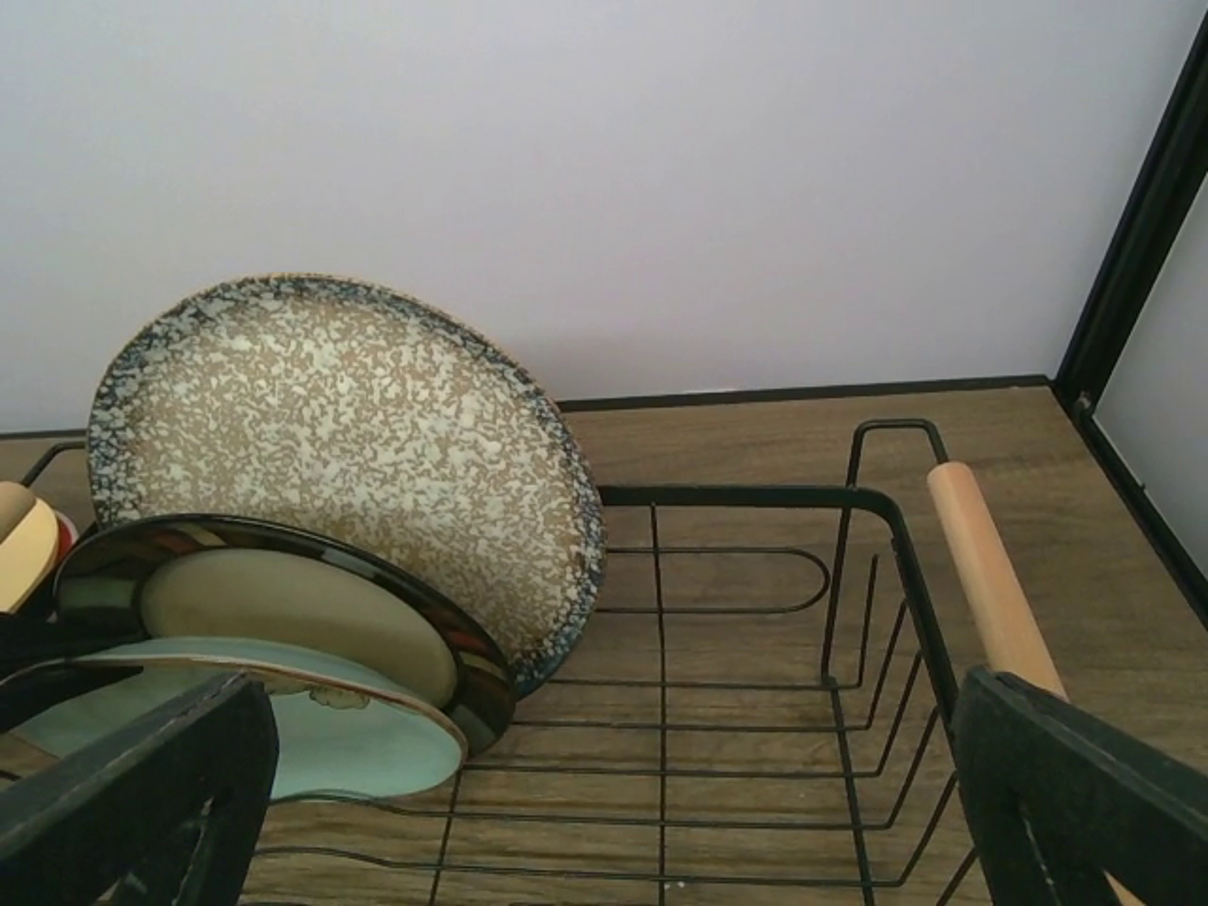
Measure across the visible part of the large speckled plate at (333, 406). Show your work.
True size ~ 24.9 cm
Edge pixels: (120, 355), (603, 551)
Size in the image = sqrt((603 - 120)**2 + (551 - 355)**2) = 521 px
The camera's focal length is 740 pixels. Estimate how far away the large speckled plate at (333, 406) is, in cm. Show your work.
Depth = focal length * true size / size in the image = 740 * 24.9 / 521 = 35.4 cm
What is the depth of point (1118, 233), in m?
0.562
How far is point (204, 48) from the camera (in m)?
0.497
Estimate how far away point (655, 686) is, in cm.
45.9
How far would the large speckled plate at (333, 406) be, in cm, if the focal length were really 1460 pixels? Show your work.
Depth = focal length * true size / size in the image = 1460 * 24.9 / 521 = 69.8 cm
